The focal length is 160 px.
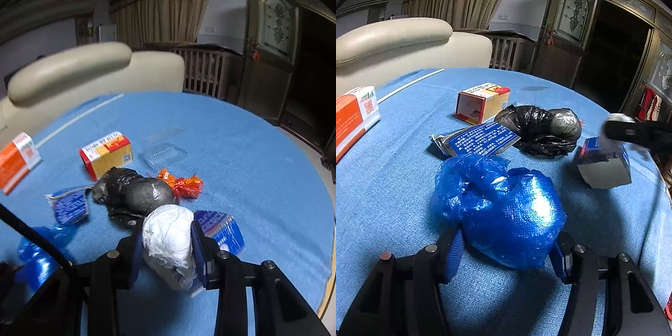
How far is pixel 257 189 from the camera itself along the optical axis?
239 mm

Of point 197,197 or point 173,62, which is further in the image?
point 173,62

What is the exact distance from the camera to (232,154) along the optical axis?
12.12 inches

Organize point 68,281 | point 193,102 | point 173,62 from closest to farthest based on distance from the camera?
1. point 68,281
2. point 193,102
3. point 173,62

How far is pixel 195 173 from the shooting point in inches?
10.41

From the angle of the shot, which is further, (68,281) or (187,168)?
(187,168)

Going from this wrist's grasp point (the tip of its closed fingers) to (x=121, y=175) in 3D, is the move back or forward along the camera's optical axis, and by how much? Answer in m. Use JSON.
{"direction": "forward", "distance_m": 0.069}

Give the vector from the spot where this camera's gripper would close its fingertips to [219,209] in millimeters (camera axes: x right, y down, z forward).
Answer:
(75, 10, 87)

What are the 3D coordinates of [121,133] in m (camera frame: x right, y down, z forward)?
(-0.109, -0.084, 0.361)

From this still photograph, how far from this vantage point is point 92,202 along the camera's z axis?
21.6 centimetres

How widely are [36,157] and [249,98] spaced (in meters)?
1.914

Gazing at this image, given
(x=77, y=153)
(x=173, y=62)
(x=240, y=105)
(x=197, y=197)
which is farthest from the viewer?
(x=240, y=105)

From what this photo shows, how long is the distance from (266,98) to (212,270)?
6.901 feet

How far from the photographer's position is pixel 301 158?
32.1cm

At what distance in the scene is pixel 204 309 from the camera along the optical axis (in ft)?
0.377

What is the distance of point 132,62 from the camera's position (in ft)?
1.931

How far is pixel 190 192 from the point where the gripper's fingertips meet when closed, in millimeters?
91

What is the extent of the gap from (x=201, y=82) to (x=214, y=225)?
2105 millimetres

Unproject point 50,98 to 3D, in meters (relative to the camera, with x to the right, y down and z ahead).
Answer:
(-0.423, -0.266, 0.422)

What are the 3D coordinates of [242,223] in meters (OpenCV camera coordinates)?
(0.104, 0.076, 0.194)

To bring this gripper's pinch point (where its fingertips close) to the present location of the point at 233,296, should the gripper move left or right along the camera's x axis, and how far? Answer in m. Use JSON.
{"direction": "right", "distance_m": 0.026}

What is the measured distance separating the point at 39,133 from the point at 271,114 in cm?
234.7

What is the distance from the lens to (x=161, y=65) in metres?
0.676

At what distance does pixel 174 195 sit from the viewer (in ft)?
0.577

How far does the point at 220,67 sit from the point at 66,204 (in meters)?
1.994

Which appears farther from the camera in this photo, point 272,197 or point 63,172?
point 63,172

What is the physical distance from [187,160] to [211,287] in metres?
0.241
